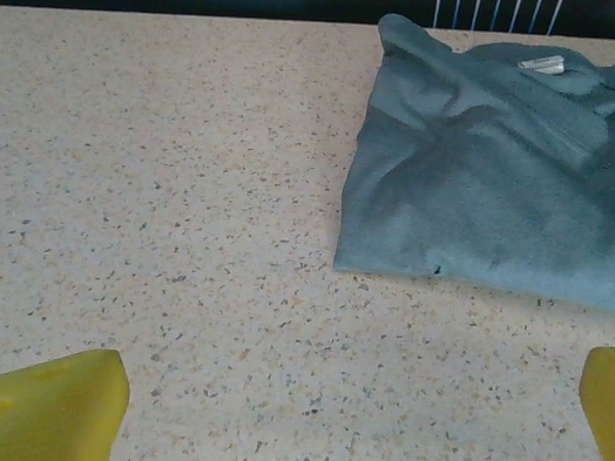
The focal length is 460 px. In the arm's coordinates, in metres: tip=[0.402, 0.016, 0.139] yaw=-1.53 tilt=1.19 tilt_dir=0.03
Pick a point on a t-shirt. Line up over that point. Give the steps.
T-shirt: at (532, 187)
Going straight down, the gripper lands: below the picture
Offset right in the picture ≈ 0.095 m
Offset up in the picture ≈ 0.127 m
Picture right, in the arm's axes = (cos(yaw), sin(yaw)) = (cos(-1.53), sin(-1.53)) = (0.041, -0.999)
Picture up, in the arm's axes = (-sin(yaw), cos(yaw)) = (0.999, 0.041)
Move = offset right * picture right + offset up * picture up = 0.095 * (0.041, -0.999) + 0.127 * (0.999, 0.041) = (0.131, -0.090) m
Goal = tip + move = (0.402, 0.016) + (0.131, -0.090) = (0.533, -0.074) m
Distance to move = sqrt(0.131^2 + (-0.090)^2) = 0.159 m
Lined up already (within 0.02 m)? 0.159 >= 0.02, so no
